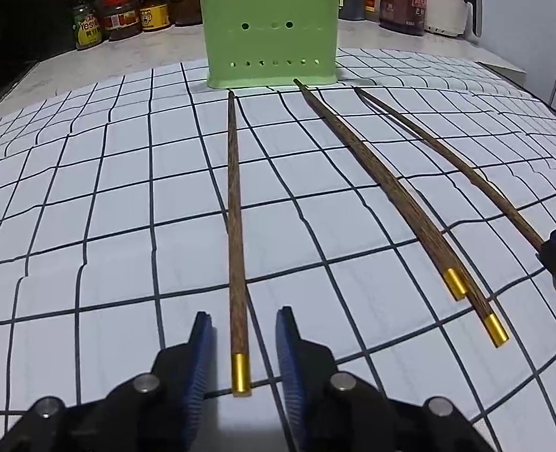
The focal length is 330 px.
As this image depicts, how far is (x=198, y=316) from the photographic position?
0.12 meters

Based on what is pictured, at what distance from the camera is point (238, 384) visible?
110mm

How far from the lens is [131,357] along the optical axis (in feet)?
0.38

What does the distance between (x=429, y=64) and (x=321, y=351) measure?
50.9 cm

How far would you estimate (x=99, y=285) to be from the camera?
0.450 ft

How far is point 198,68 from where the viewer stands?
1.211 ft

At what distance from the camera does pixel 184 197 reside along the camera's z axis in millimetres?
185

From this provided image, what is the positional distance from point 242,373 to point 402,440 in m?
0.07

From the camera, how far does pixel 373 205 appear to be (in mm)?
184

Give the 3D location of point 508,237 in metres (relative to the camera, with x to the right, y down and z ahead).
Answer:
(0.148, 0.005, 0.170)

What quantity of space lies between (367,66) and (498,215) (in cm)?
28.9

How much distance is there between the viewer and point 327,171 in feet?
0.68

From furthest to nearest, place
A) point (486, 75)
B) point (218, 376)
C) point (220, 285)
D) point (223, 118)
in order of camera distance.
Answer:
1. point (486, 75)
2. point (223, 118)
3. point (220, 285)
4. point (218, 376)

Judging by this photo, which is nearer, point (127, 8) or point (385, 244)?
point (385, 244)

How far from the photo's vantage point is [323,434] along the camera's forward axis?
0.06 meters

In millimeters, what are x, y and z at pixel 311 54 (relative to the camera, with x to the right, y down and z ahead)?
(38, -176, 300)

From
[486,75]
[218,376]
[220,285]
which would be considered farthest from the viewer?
[486,75]

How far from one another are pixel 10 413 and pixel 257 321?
12.0cm

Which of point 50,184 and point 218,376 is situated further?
point 50,184

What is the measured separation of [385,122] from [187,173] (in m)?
0.17

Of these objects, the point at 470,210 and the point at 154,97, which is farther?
the point at 154,97

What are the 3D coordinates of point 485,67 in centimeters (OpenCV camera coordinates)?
(43.2, -32.5, 50.6)

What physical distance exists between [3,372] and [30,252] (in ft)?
0.25
